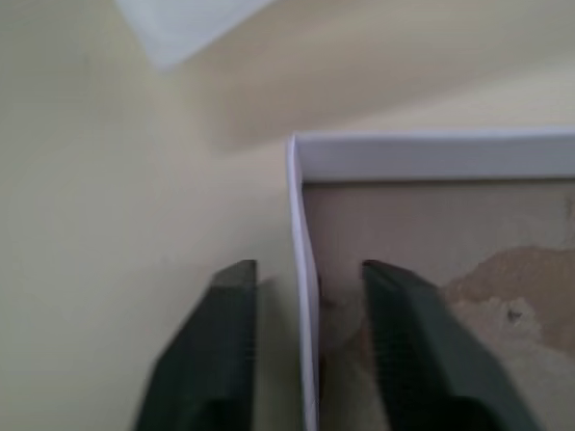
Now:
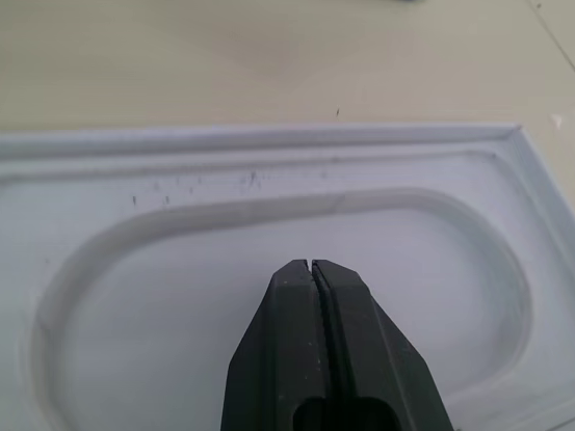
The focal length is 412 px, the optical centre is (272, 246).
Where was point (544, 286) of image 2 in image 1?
out of view
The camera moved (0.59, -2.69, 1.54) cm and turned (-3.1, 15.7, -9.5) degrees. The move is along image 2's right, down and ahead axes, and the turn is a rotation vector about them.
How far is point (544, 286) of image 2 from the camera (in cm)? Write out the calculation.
In image 1: out of view, so can't triangulate
Estimated depth: about 13.4 cm
